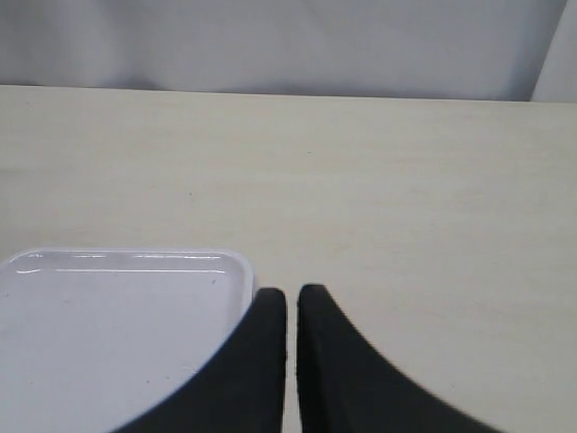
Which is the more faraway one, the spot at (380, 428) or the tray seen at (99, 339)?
The tray seen at (99, 339).
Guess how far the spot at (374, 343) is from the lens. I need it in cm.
Around 35.7 centimeters.
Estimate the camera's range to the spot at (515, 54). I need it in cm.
Around 68.8 centimeters.
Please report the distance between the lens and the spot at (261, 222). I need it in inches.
Around 18.3 inches.
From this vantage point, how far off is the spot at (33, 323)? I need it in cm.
Around 36.4 centimeters.
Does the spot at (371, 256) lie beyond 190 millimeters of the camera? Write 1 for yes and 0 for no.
1
